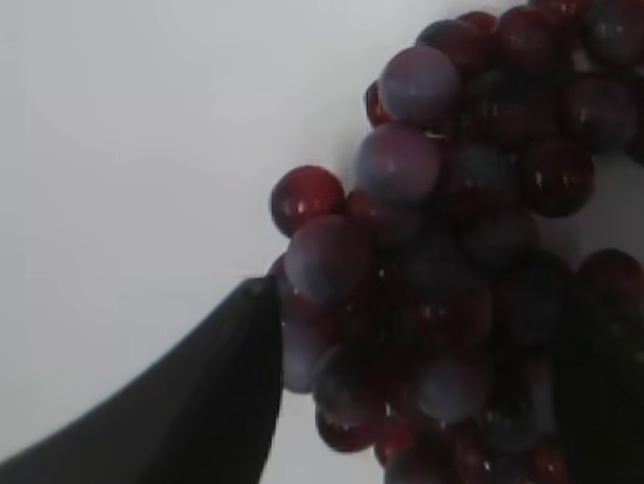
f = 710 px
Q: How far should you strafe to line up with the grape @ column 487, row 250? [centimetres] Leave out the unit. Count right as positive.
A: +1.5
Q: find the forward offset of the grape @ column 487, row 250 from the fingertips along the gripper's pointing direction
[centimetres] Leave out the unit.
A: 3.2
